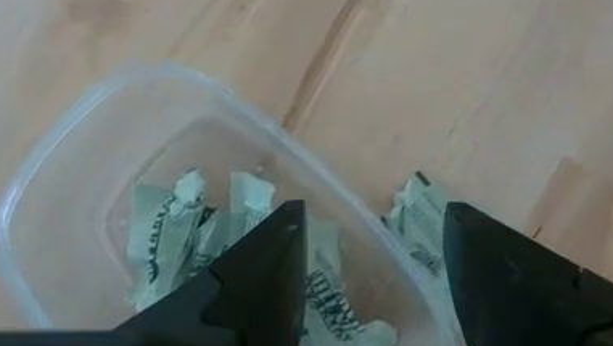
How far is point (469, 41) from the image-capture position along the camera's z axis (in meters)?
0.200

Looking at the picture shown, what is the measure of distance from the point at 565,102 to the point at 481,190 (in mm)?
47

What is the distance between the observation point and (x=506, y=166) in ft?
0.645

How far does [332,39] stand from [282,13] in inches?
0.92

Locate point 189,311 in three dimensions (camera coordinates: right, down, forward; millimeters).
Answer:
(-14, 16, 64)

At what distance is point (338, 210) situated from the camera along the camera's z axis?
20.3cm

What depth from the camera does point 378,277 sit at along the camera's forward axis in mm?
201

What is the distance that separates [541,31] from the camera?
0.197 metres

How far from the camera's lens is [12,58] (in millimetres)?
222

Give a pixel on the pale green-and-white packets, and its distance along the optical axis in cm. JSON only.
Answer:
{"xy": [172, 234], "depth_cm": 18.4}

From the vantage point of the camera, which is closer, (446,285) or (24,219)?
(446,285)

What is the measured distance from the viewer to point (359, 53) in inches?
8.06

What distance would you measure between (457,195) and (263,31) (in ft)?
0.332

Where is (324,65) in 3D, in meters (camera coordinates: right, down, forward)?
(0.007, -0.043, 0.206)

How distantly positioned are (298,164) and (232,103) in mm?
36

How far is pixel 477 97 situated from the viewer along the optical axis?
0.199 metres

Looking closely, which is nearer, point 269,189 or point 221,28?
point 269,189

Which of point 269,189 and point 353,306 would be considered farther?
point 353,306
